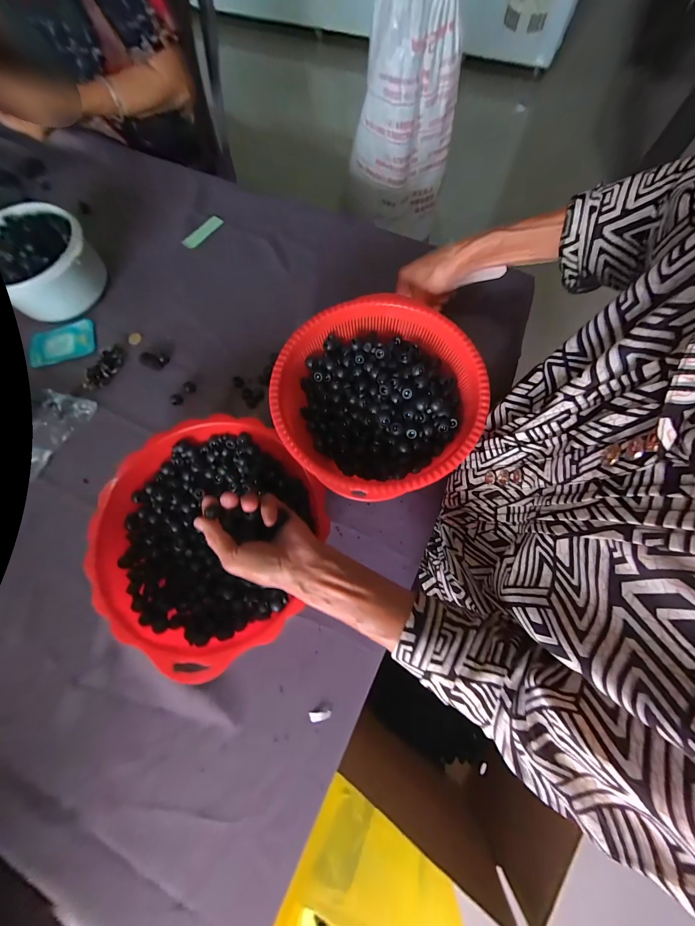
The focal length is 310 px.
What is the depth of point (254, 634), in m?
0.32
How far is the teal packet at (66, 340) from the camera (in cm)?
48.0
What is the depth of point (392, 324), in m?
0.34
